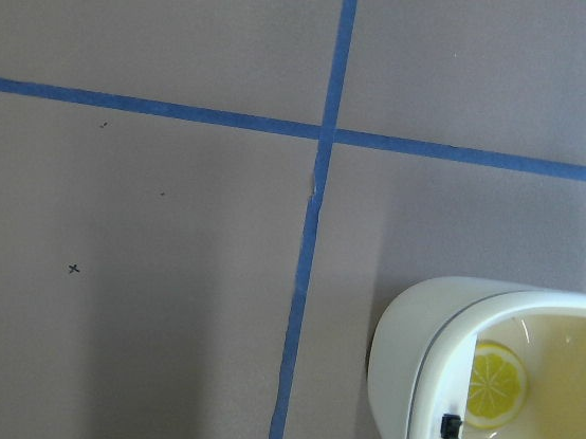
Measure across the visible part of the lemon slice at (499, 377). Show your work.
Physical span ≈ 6.0 cm
Opposite edges: (492, 429), (504, 346)
Span in the image = √((504 − 492)² + (429 − 346)²) = 84 px
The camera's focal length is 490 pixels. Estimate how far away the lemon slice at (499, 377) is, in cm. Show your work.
Distance = focal length × physical span ÷ span in the image = 490 × 6.0 ÷ 84 = 35.0 cm
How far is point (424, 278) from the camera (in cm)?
35.2
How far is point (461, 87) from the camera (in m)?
0.34
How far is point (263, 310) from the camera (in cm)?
35.7
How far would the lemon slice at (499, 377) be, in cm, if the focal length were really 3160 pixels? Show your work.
Distance = focal length × physical span ÷ span in the image = 3160 × 6.0 ÷ 84 = 225.7 cm
